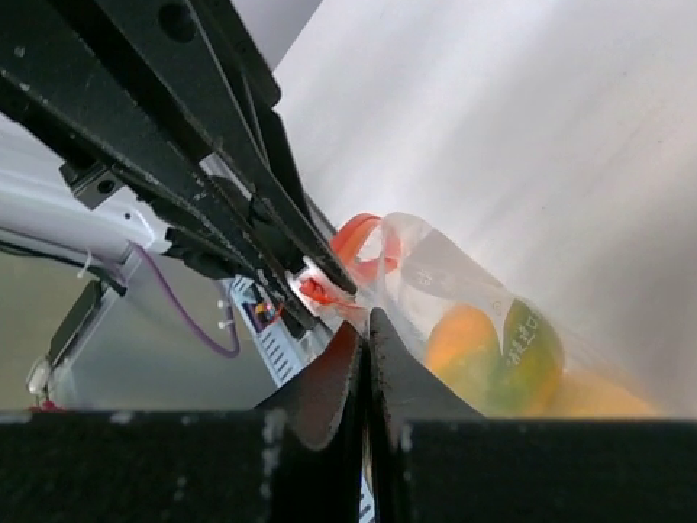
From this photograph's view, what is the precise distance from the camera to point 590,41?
46.1cm

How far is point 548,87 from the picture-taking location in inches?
18.73

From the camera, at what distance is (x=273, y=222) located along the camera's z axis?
164 millimetres

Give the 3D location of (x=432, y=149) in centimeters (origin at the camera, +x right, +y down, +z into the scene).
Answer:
(8.1, -10.8, 54.6)

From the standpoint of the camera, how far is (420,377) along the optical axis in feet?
0.331

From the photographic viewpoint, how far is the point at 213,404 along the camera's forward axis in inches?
25.74

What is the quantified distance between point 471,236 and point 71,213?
1.145 feet

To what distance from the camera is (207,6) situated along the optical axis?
17.6 centimetres

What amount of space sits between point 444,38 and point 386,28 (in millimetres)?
96

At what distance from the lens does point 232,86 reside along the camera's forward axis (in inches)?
6.93

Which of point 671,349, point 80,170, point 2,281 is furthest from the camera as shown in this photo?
point 2,281

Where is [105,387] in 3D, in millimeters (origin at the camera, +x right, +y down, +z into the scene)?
(-355, 184, 836)

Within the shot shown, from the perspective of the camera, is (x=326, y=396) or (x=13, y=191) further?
(x=13, y=191)

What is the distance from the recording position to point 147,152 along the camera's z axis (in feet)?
0.505

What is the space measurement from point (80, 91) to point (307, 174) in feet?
1.711

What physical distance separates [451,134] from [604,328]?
23.8cm

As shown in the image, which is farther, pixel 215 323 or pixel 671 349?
pixel 215 323
